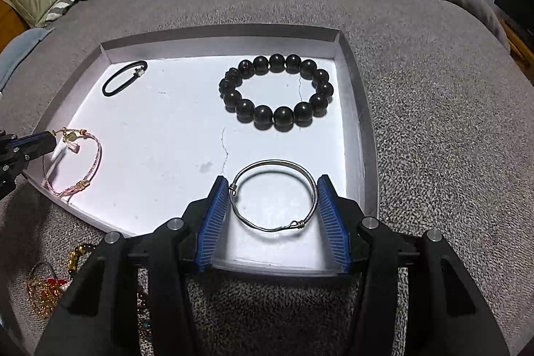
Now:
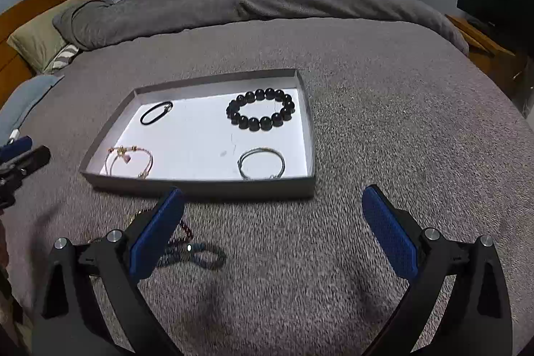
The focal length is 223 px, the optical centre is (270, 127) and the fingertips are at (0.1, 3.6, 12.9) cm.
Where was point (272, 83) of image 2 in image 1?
[297, 47]
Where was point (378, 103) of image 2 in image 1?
[448, 107]
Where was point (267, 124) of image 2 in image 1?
[286, 119]
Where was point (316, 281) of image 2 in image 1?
out of view
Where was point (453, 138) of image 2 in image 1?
[524, 179]
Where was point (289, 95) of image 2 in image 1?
[325, 72]
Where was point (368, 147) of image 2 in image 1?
[441, 187]
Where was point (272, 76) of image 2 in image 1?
[298, 36]
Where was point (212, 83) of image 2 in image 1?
[208, 38]
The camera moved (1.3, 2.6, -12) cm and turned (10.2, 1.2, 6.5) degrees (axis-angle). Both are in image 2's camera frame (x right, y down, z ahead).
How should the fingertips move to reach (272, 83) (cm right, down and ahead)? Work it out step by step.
In image 1: (297, 47)
Lens distortion: too large to triangulate
Depth by eye: about 33.3 cm
Right of the camera = (x - centre x) * depth / focal length = (272 - 270) * 33.3 / 223 = 0.3 cm
Down from the camera = (y - centre y) * depth / focal length = (83 - 127) * 33.3 / 223 = -6.6 cm
Offset = (right, down, depth) - fingertips = (0.3, -6.6, 33.3) - (0.1, 3.6, 12.9) = (0.2, -10.2, 20.4) cm
Is that point where the fingertips would close? no
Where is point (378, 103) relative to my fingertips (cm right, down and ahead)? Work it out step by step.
In image 1: (448, 107)
Lens distortion: too large to triangulate
Depth by eye: about 29.0 cm
Right of the camera: about 15.5 cm
Down from the camera: about -3.5 cm
Offset = (right, down, depth) - fingertips = (15.5, -3.5, 29.0) - (0.1, 3.6, 12.9) = (15.4, -7.1, 16.1) cm
Is that point where the fingertips would close? no
